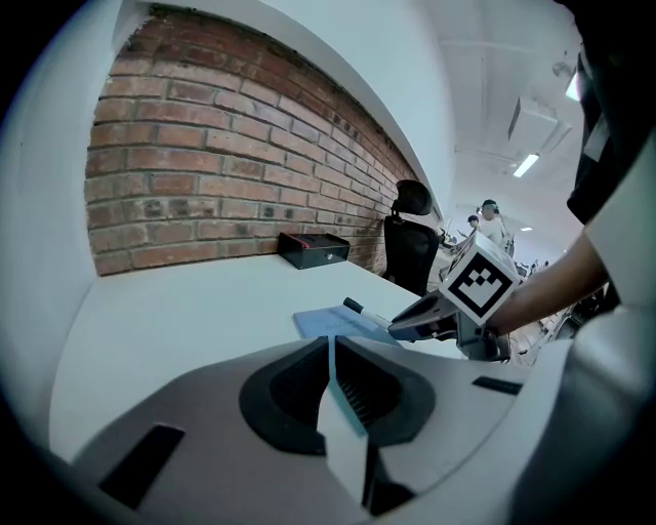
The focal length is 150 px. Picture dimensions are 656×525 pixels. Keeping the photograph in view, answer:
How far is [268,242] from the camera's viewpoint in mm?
506

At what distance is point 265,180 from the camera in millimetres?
421

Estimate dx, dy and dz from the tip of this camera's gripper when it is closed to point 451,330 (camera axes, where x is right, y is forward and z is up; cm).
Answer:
(14.6, 4.9, -3.7)

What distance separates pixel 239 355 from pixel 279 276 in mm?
245

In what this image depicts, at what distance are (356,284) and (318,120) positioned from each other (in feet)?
1.938

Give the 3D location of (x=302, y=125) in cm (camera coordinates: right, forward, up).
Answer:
(-9.3, 41.9, 45.1)

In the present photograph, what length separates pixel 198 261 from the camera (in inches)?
13.99

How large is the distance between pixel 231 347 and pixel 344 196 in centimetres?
70.9

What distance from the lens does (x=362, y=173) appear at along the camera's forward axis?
0.738 meters

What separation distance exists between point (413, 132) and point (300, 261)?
985mm

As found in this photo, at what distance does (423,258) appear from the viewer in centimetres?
73.5

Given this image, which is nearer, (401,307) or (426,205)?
(401,307)

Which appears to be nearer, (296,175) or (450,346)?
(450,346)

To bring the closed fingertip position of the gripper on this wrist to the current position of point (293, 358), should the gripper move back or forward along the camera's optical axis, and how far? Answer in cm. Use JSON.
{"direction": "back", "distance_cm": 3.7}

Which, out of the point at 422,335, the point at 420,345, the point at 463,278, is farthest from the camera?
the point at 420,345

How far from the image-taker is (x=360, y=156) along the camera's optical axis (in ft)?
2.218

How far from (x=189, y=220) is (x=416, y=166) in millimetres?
1407

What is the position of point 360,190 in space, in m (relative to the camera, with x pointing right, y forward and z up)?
(0.157, 0.776, 0.373)

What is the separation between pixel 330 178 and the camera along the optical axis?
60.2 cm

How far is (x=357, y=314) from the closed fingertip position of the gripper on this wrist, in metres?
0.225

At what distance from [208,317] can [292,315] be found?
0.151 metres

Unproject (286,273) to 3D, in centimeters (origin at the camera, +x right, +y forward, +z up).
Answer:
(-12.6, 42.9, -3.7)

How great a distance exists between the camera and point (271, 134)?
0.367 metres

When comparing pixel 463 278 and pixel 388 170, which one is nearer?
pixel 463 278

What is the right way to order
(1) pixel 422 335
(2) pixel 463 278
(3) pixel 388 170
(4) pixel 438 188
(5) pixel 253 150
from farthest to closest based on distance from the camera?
1. (4) pixel 438 188
2. (3) pixel 388 170
3. (5) pixel 253 150
4. (1) pixel 422 335
5. (2) pixel 463 278

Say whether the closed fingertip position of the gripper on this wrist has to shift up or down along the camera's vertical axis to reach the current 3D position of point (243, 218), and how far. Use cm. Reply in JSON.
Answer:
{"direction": "up", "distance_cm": 17.6}

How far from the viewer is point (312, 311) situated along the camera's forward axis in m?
0.299
